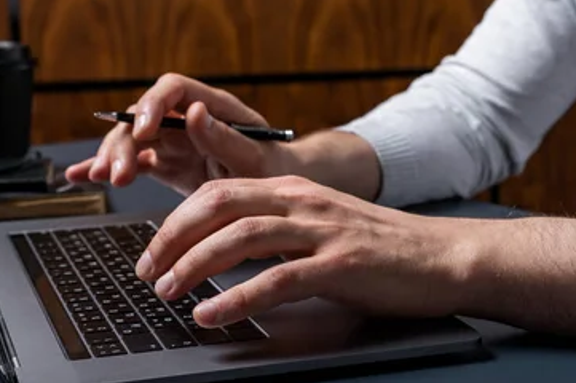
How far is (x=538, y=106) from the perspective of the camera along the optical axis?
1.28m

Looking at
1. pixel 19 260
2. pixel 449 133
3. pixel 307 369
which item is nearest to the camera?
pixel 307 369

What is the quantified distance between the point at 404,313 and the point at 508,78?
2.05 ft

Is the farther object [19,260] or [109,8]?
[109,8]

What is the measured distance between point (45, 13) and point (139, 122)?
3.67ft

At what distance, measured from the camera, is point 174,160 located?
3.43ft

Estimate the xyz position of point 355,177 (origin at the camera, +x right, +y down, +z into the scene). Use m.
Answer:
(0.07, -0.01, 1.09)

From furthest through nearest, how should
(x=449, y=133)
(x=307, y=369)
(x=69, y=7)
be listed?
1. (x=69, y=7)
2. (x=449, y=133)
3. (x=307, y=369)

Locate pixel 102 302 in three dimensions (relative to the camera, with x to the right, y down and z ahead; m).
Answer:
(-0.13, 0.08, 0.73)

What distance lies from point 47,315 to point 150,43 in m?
1.43

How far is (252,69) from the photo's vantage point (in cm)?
216

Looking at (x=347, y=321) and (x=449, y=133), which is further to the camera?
(x=449, y=133)

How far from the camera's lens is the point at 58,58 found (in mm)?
2015

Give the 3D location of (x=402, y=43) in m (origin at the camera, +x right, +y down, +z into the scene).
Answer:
(0.25, -0.32, 2.26)

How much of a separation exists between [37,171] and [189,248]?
0.52 m

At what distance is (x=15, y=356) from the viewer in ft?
2.06

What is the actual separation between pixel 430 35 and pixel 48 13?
830mm

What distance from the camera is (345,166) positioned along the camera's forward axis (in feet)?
3.59

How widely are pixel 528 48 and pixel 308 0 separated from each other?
38.2 inches

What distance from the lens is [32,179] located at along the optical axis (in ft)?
3.74

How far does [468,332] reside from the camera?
687mm

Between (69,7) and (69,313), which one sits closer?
(69,313)

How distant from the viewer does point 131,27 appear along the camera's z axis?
205 cm
